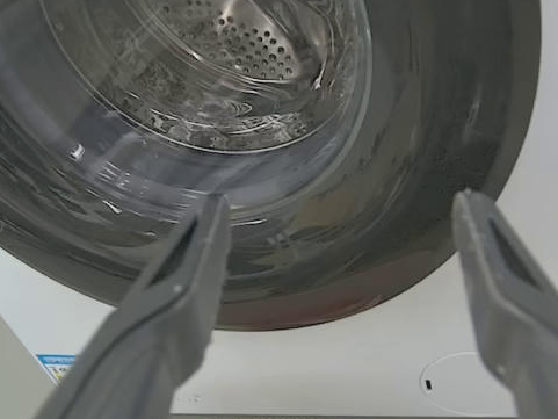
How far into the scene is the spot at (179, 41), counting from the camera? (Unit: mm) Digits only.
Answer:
465
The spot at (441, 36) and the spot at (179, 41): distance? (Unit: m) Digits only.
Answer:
0.226
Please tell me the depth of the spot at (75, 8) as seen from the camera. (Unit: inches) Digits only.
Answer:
18.1
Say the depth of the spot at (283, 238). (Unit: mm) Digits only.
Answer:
476
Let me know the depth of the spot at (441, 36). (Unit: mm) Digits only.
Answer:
327
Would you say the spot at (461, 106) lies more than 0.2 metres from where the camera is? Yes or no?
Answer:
yes
